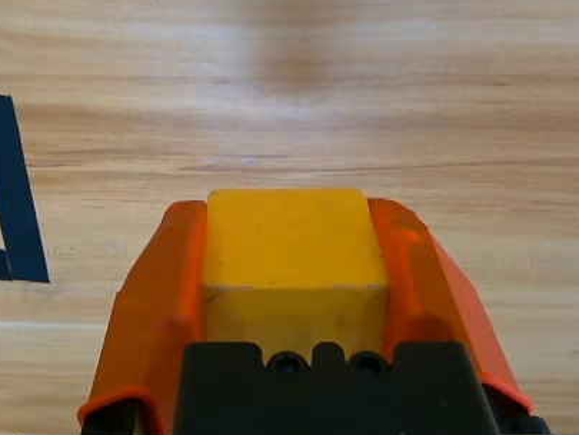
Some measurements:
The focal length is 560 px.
(1) am i right that the yellow cube at (293, 255) is further from camera than the rectangle at (9, 199)
True or false?
Solution: False.
(2) am i right that pixel (55, 346) is further from camera than pixel (421, 348)
True or false?
Solution: True.
(3) am i right that pixel (370, 432) is further from camera than pixel (451, 47)
True or false?
Solution: False.
(4) am i right that pixel (177, 288) is further from camera than pixel (289, 133)
True or false?
Solution: False.
(5) Given 20 in, is pixel (17, 221) nearer the camera than that? True or false?
Solution: True.
(6) I need the actual distance from the yellow cube at (293, 255) to pixel (370, 432), not the on-screen one. Round it.
Solution: As the crow flies, the yellow cube at (293, 255) to pixel (370, 432) is 2 in.
